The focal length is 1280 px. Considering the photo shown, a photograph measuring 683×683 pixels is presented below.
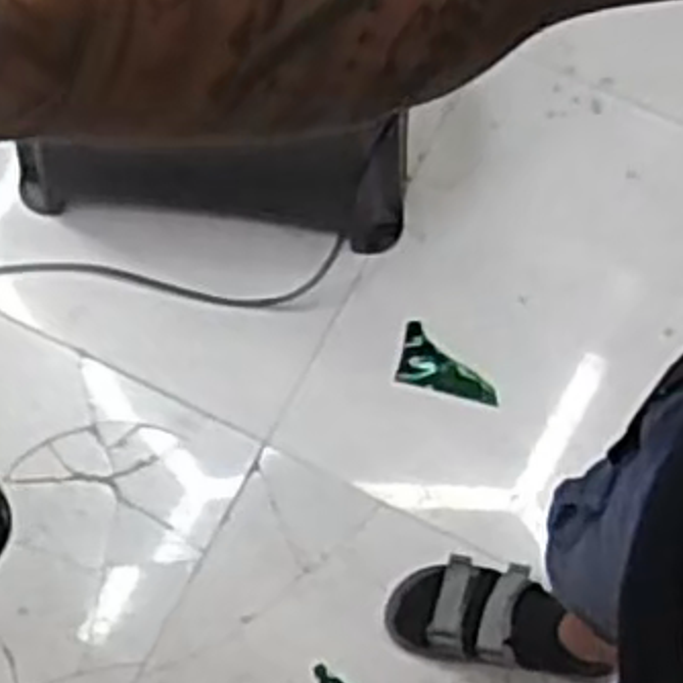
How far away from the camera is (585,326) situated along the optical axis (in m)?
1.513

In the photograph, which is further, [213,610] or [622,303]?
[622,303]

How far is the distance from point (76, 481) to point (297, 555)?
26.2 centimetres

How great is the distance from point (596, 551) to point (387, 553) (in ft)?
2.080

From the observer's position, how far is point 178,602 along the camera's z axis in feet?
4.456

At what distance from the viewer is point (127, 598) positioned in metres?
1.395

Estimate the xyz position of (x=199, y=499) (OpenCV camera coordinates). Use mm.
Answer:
(-161, 181, 1447)

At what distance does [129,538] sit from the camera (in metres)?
1.417

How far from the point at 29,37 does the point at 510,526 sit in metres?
1.340

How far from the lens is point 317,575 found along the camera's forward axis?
1.370 m

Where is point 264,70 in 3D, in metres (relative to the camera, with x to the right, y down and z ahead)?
(-0.013, -0.046, 0.228)

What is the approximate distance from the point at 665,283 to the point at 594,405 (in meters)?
0.166

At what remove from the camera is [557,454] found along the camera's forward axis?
149.7 cm

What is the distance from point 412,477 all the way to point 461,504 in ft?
0.213

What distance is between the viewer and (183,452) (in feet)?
4.752

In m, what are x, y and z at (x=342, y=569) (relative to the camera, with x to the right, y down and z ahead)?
(0.001, 0.248, 1.372)

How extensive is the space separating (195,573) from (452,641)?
289mm

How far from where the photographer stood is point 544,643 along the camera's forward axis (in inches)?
50.41

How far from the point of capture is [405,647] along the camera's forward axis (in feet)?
4.427

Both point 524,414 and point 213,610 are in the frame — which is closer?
point 213,610
